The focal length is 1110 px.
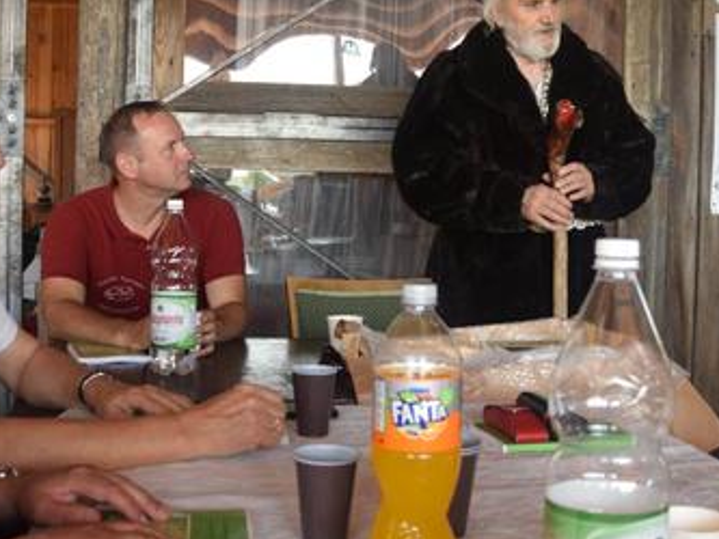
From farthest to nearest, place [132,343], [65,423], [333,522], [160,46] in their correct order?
[160,46]
[132,343]
[65,423]
[333,522]

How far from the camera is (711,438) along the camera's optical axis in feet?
6.22

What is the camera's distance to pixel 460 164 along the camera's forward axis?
327 cm

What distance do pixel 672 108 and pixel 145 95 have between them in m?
1.94

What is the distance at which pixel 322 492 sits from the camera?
117 cm

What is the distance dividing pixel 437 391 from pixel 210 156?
2.91 m

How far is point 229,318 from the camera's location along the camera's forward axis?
2.91m

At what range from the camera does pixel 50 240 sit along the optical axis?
2.95 m

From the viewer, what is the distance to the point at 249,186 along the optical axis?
3.95 meters

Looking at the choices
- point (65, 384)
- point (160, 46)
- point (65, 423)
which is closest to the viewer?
point (65, 423)

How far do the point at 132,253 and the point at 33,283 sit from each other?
1.80 m

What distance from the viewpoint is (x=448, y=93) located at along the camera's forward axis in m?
3.39

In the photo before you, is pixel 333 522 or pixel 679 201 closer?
pixel 333 522

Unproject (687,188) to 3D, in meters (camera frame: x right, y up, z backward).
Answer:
(1.24, 0.31, -4.18)

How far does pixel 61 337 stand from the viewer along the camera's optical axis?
275 centimetres

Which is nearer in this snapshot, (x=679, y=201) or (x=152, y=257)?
(x=152, y=257)

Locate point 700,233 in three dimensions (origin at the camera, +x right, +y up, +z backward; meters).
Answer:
(1.30, 0.14, -4.21)

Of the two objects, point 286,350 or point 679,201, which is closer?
point 286,350

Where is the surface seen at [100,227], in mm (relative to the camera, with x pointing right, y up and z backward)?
(-698, 114, -2998)

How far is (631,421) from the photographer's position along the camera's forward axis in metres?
1.64

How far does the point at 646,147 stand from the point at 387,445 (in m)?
2.53

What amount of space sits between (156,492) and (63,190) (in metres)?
9.25

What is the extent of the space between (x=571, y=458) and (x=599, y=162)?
2235 millimetres
